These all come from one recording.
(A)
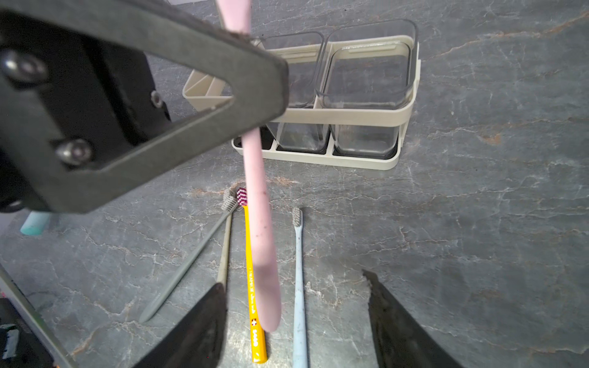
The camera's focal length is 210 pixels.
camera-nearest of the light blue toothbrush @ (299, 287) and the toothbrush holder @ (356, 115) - The toothbrush holder
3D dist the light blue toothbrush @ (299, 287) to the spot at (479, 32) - 0.38 meters
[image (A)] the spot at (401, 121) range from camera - 0.17 meters
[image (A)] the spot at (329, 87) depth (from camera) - 0.19 meters
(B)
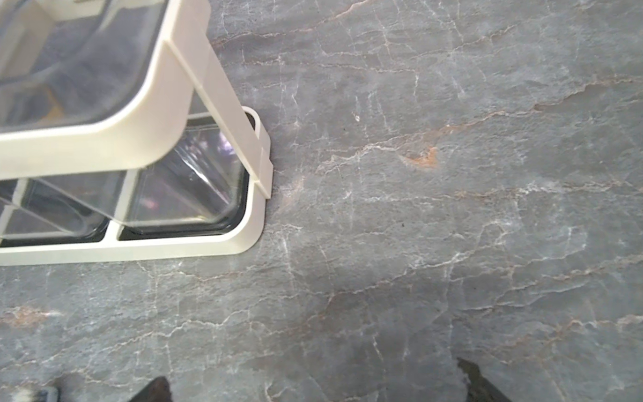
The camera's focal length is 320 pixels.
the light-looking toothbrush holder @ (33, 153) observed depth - 0.09 meters
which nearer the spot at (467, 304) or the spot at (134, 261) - The spot at (467, 304)
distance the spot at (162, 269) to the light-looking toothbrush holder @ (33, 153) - 0.10 meters
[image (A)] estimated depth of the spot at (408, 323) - 0.07 meters
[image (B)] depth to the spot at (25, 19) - 0.13 meters
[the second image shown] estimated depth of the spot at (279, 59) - 0.23 meters
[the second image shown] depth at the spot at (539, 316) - 0.14 meters
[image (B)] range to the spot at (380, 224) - 0.17 meters
